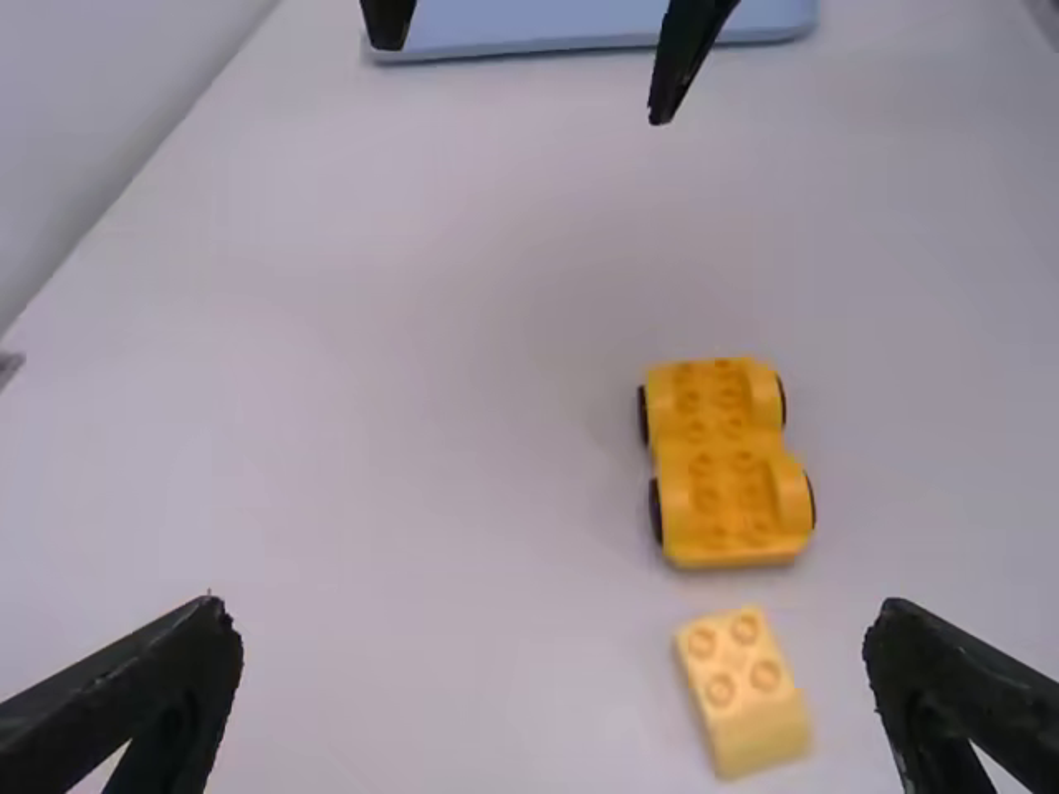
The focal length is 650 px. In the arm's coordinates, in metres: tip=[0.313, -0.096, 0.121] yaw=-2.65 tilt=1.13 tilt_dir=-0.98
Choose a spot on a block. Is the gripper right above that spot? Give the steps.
Block: at (742, 692)
Where the gripper would land: (640, 786)
Error right in the picture: about 0.036 m
Error up in the picture: about 0.024 m
Picture right, in the arm's axes = (cos(yaw), sin(yaw)) = (cos(-2.65), sin(-2.65)) = (-0.882, -0.472)
Picture up, in the arm's axes = (-sin(yaw), cos(yaw)) = (0.472, -0.882)
Move = error right * picture right + error up * picture up = 0.036 * (-0.882, -0.472) + 0.024 * (0.472, -0.882) = (-0.020, -0.038) m
Goal = tip + move = (0.313, -0.096) + (-0.020, -0.038) = (0.293, -0.134) m
Length of the move = sqrt((-0.020)^2 + (-0.038)^2) = 0.043 m
Lined up (within 0.02 m)? 0.043 >= 0.02, so no
